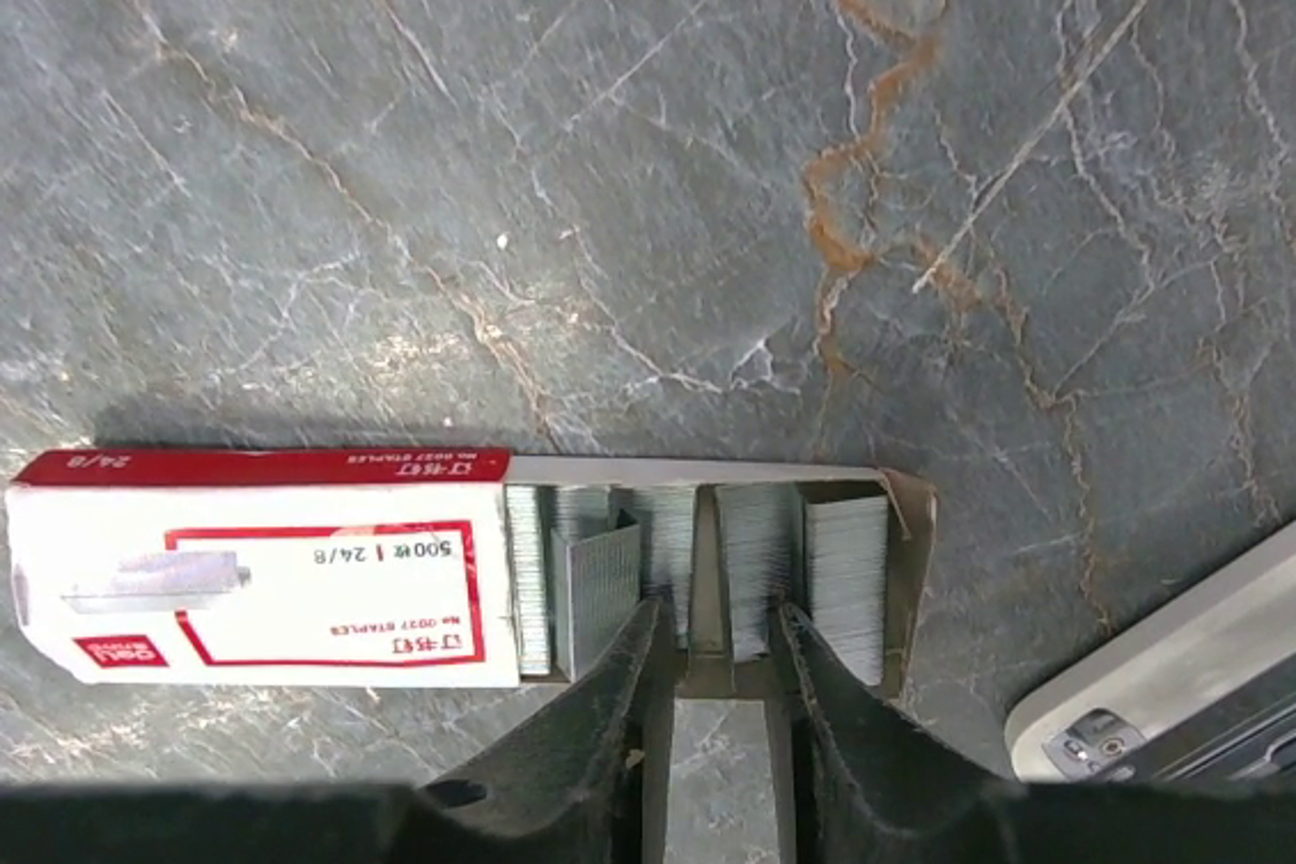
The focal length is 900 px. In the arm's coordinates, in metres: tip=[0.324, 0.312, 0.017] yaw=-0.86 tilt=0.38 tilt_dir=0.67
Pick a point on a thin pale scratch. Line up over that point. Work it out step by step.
Thin pale scratch: at (1017, 163)
Going straight down, the gripper lands at: (716, 614)
Gap right in the picture ≈ 0.041 m
Gap up in the picture ≈ 0.070 m
Picture right, in the arm's axes = (cos(yaw), sin(yaw)) = (cos(-0.86), sin(-0.86)) = (0.652, -0.758)
Picture up, in the arm's axes = (-sin(yaw), cos(yaw)) = (0.758, 0.652)
Move = gap right · picture right + gap up · picture up = 0.041 · (0.652, -0.758) + 0.070 · (0.758, 0.652) = (0.080, 0.015) m
Goal = tip + move = (0.324, 0.312) + (0.080, 0.015) = (0.404, 0.327) m
Distance to move = √(0.080² + 0.015²) = 0.081 m
Lined up before the move (within 0.02 m)? 0.081 ≥ 0.02, so no
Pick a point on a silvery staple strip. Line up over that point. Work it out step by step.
Silvery staple strip: at (592, 571)
Going straight down, the gripper lands at: (716, 614)
Gap right in the picture ≈ -0.019 m
Gap up in the picture ≈ 0.012 m
Picture right, in the arm's axes = (cos(yaw), sin(yaw)) = (cos(-0.86), sin(-0.86)) = (0.652, -0.758)
Picture up, in the arm's axes = (-sin(yaw), cos(yaw)) = (0.758, 0.652)
Move = gap right · picture right + gap up · picture up = -0.019 · (0.652, -0.758) + 0.012 · (0.758, 0.652) = (-0.003, 0.022) m
Goal = tip + move = (0.324, 0.312) + (-0.003, 0.022) = (0.321, 0.334) m
Distance to move = √((-0.003)² + 0.022²) = 0.022 m
Lined up before the move (within 0.02 m)? 0.022 ≥ 0.02, so no
